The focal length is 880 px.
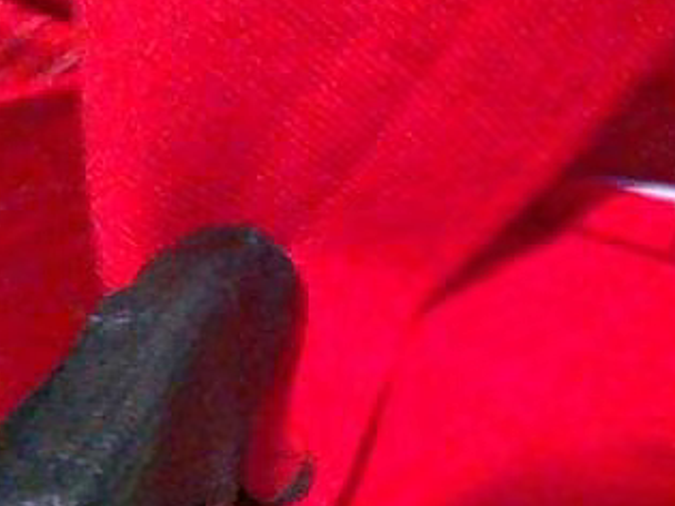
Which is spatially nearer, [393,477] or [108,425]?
[108,425]

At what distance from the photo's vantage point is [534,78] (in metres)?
0.09

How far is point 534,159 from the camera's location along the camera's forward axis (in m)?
0.10

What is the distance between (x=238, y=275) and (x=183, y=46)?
0.089 ft

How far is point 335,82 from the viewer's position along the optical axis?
98mm

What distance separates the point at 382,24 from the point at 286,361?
1.86 inches

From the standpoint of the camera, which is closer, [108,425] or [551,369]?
[108,425]

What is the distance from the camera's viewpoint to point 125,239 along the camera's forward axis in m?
0.11

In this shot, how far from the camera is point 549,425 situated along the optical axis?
0.10 meters

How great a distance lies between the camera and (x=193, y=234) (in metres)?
0.11

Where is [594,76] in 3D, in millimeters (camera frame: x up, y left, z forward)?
(19, -28, 91)

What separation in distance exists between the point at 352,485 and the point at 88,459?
0.04m

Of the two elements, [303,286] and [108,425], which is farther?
[303,286]

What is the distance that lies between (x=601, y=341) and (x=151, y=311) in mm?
54

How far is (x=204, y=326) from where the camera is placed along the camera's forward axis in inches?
3.61

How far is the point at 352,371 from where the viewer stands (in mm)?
101

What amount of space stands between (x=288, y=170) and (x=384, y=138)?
12 millimetres

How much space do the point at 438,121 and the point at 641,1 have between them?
2.6 cm

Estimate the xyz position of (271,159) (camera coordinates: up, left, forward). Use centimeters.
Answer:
(1.1, 0.7, 10.3)

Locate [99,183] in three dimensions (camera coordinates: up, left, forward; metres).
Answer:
(0.009, 0.028, 0.109)

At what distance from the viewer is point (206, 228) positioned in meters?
0.10
